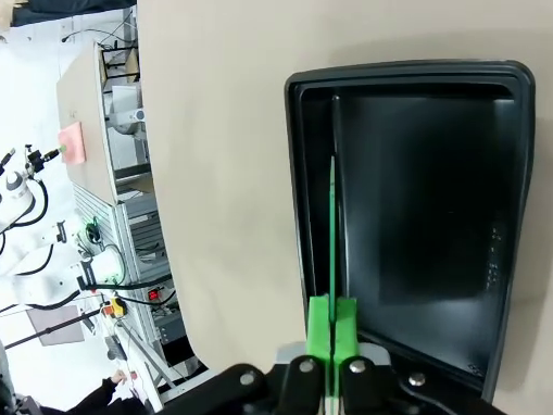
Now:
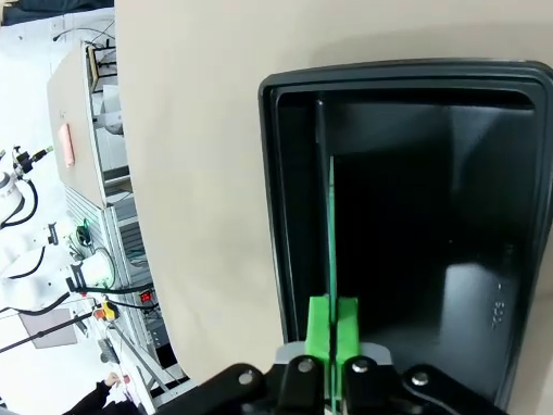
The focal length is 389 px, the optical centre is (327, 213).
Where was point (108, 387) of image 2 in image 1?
[114, 384]
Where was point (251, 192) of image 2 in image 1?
[271, 179]
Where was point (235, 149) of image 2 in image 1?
[256, 140]
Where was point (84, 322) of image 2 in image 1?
[91, 319]
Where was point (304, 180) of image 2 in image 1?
[322, 165]
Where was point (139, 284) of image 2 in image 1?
[149, 279]
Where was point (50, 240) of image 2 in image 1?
[59, 238]
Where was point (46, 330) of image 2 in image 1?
[53, 327]
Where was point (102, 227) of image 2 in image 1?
[113, 224]
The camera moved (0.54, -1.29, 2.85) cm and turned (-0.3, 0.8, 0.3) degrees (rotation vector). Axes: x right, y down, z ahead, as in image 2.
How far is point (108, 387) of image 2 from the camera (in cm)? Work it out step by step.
Match in image 1: (114, 384)
Lens distortion: too large to triangulate
Depth by eye: about 199.2 cm
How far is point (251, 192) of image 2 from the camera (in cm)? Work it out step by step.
Match in image 1: (271, 179)
Lens distortion: small
With the camera's turn undone = (271, 179) rotated by (0.3, -0.8, -0.3) degrees = (265, 177)
Parallax in y = 177 - 192 = -15 px
Pixels from centre = 177 - 213 = -36 px
Depth = (focal length * move down - pixels from centre * move ahead) / parallax = (389 * (-1.29) - (-36) * 2.85) / (-15) = (-501.81 - (-102.6)) / (-15) = -399.21 / (-15) = 26.6 cm
